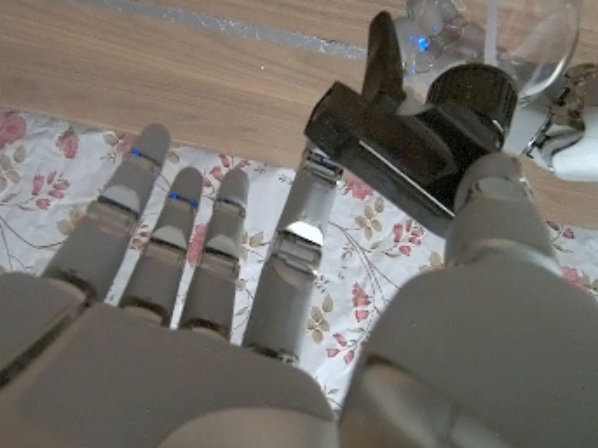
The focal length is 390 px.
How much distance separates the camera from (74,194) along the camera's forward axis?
56.3 cm

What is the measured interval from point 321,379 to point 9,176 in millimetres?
557

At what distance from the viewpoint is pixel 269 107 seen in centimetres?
49.7

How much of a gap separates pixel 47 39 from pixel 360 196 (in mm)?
489

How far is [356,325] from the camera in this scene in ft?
2.047

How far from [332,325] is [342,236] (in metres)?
0.134

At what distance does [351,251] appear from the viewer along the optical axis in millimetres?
649

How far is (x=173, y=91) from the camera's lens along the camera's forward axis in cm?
48.0

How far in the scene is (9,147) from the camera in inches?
21.53

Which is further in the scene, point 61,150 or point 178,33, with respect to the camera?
point 61,150

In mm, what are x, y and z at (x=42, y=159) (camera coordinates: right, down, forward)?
(-401, -94, 558)

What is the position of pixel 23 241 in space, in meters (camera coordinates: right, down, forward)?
(-0.414, 0.024, 0.527)

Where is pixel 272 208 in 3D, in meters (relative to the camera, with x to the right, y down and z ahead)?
(-0.045, -0.023, 0.630)

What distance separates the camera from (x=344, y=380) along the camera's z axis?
23.61 inches

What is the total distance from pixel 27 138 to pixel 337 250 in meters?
0.519

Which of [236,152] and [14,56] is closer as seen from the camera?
[14,56]

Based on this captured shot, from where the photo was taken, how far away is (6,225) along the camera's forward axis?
1.715 feet

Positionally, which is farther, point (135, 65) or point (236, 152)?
point (236, 152)

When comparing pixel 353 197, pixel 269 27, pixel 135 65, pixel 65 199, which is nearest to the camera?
pixel 269 27

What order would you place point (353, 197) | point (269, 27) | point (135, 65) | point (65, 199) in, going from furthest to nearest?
point (353, 197) → point (65, 199) → point (135, 65) → point (269, 27)

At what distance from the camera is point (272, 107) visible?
0.497 m

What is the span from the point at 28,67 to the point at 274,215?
38.8 cm
